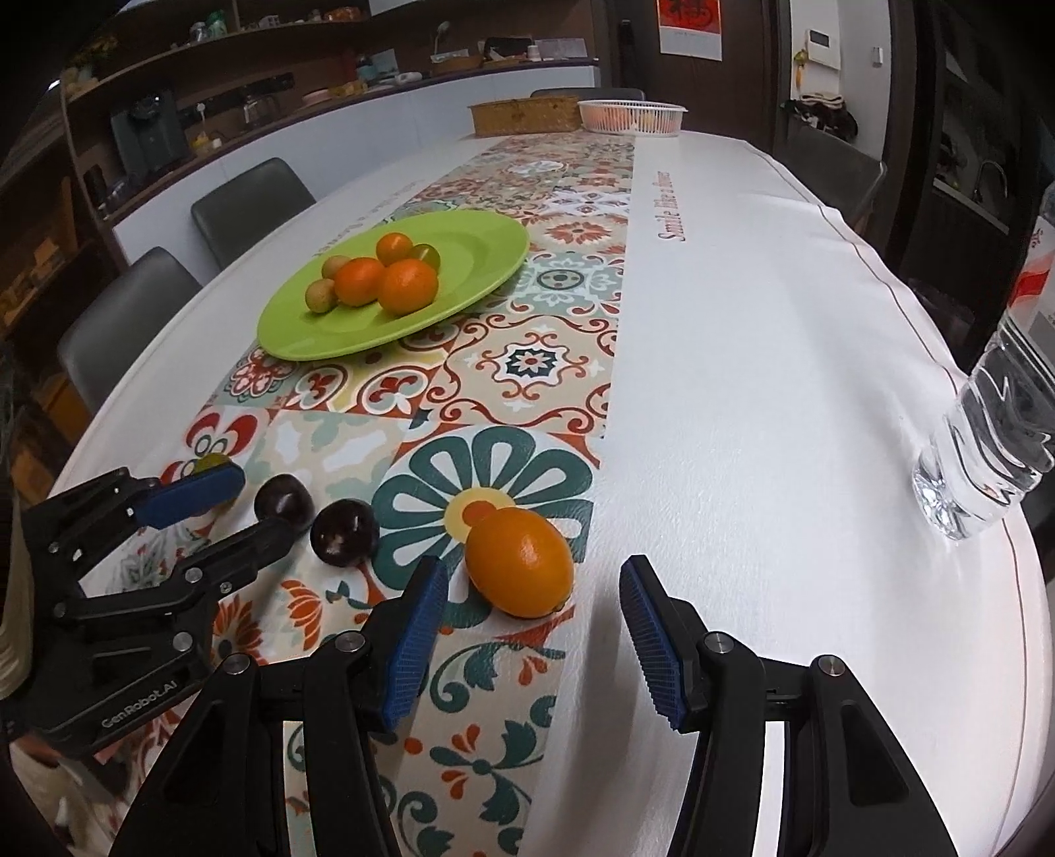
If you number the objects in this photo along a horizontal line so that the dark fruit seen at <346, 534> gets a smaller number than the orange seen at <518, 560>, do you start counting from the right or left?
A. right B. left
B.
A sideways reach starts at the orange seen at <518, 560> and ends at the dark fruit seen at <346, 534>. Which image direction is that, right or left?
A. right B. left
B.
